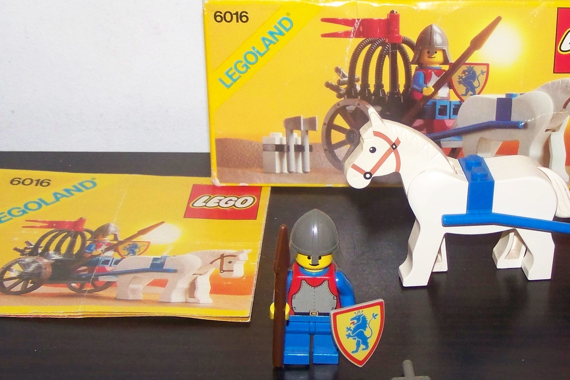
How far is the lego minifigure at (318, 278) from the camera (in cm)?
31.5
